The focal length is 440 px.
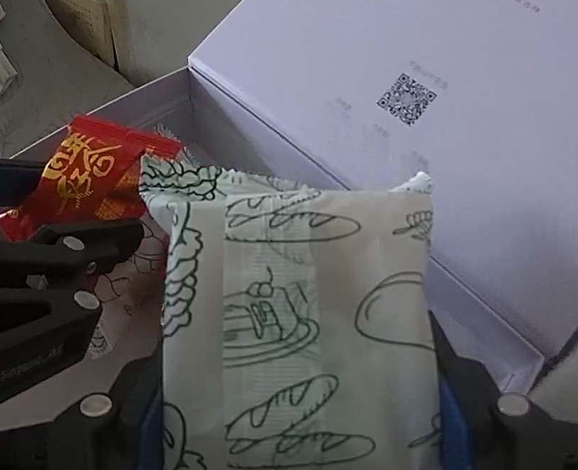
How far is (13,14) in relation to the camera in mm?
589

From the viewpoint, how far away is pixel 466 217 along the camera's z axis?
160 mm

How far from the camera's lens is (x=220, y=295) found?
9.2cm

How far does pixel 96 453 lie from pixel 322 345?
0.050m

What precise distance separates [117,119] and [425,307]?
0.179 m

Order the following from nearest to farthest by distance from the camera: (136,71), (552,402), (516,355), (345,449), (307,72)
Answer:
(345,449)
(552,402)
(516,355)
(307,72)
(136,71)

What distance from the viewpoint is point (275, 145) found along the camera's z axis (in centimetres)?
20.1

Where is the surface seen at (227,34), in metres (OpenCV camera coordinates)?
(-0.033, -0.105, 0.214)

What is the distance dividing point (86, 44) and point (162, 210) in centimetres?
83.7

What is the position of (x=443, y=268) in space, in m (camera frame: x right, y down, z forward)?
(0.059, 0.013, 0.161)

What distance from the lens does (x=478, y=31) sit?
0.169 m

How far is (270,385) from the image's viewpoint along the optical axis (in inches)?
3.36

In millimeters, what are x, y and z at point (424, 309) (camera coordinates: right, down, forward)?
(30, 17, 95)

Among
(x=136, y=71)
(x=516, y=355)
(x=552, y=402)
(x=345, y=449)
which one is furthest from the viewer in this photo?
(x=136, y=71)

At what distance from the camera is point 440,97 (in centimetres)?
17.0

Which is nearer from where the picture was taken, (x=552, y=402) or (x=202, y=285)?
(x=202, y=285)

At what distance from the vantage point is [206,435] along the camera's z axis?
0.268 ft

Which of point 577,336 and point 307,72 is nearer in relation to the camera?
point 577,336

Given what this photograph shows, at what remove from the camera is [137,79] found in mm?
785

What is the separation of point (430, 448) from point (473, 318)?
0.089 m

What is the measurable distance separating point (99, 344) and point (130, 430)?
0.111 meters

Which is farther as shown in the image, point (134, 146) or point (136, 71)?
point (136, 71)

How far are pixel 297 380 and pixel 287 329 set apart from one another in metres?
0.011
